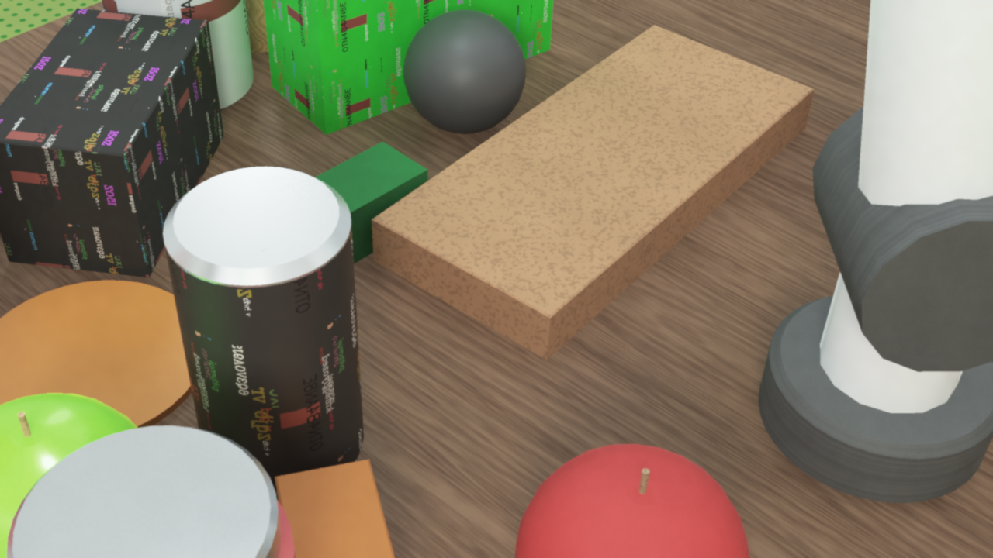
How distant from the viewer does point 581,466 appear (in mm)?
433

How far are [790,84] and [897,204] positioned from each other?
0.270m

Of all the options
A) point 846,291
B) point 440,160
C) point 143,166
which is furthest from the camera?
point 440,160

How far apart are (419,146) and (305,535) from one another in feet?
0.962

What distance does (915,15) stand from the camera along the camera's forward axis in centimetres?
39.3

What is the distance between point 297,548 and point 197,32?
30.1 centimetres

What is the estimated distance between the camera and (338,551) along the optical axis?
1.457 feet

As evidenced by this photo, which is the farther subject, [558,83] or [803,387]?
[558,83]

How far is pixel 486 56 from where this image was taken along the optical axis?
2.151 ft

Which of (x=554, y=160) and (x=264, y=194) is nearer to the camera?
(x=264, y=194)

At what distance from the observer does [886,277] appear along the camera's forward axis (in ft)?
1.436

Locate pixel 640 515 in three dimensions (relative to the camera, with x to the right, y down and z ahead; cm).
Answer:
(4.7, 7.7, 41.0)

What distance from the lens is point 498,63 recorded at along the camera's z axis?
25.93 inches

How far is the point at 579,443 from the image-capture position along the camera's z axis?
53.1 centimetres

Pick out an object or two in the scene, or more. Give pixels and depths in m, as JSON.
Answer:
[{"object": "coaster", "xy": [98, 348], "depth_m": 0.560}]

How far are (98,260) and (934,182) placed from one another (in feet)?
1.242

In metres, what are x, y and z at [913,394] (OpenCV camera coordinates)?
(0.164, 0.046, 0.495)

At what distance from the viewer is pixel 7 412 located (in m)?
0.439
